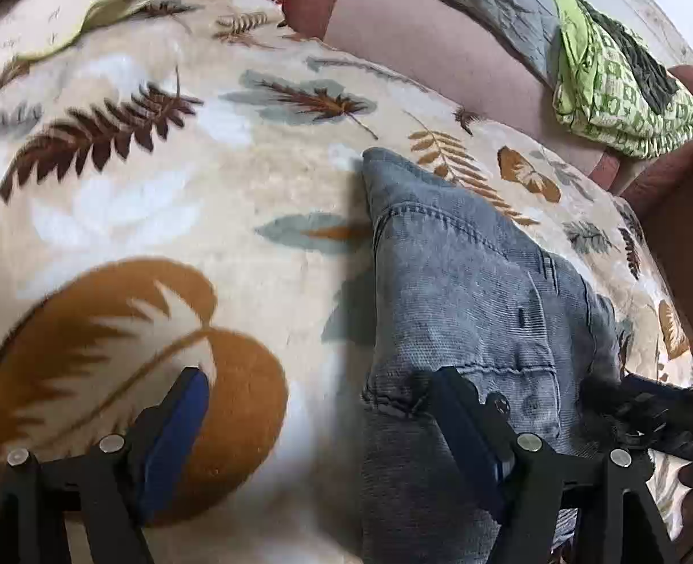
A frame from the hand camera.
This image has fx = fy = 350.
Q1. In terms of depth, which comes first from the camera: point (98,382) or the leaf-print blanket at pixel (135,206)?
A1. point (98,382)

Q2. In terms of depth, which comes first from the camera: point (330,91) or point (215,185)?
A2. point (215,185)

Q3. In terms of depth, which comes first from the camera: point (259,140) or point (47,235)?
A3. point (47,235)

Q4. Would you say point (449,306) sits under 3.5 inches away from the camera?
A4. no

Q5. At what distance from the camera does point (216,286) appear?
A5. 6.0 inches

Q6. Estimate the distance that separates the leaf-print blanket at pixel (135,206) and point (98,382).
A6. 3.9 inches

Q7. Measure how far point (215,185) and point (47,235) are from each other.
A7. 4.0 inches

